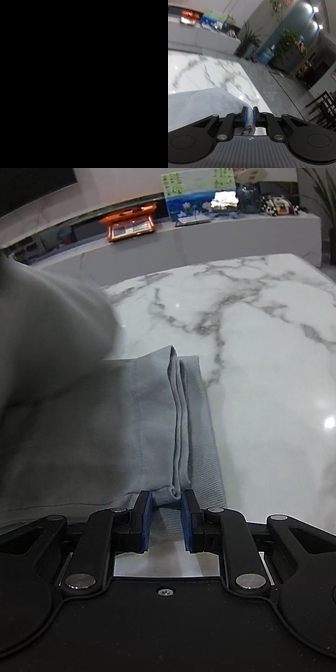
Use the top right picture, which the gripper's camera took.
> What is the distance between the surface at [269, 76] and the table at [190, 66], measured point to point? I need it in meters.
Estimated: 1.799 m.
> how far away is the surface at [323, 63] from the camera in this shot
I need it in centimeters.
Depth: 385.2 cm.
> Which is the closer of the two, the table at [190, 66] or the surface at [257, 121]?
The closer one is the surface at [257, 121].
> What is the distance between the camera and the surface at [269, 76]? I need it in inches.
79.4 in.
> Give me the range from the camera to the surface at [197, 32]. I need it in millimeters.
The depth is 1019 mm.
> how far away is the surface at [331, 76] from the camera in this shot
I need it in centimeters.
Roughly 300.5 cm from the viewpoint.
